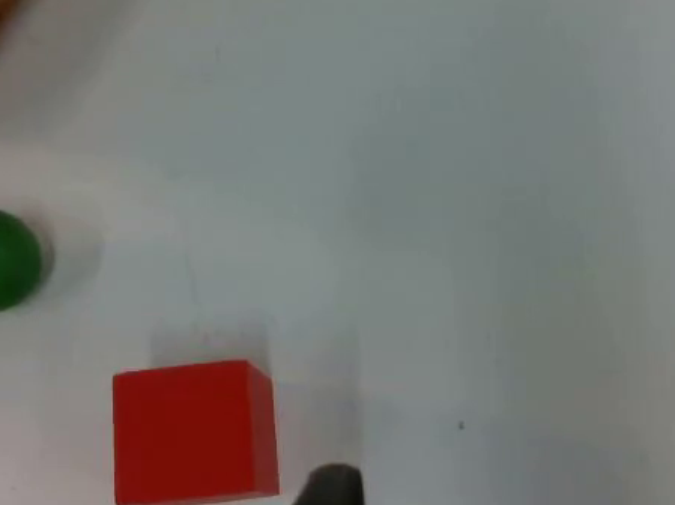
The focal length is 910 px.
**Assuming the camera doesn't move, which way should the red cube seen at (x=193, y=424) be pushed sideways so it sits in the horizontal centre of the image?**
right

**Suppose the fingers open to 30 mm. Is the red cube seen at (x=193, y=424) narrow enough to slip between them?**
No.

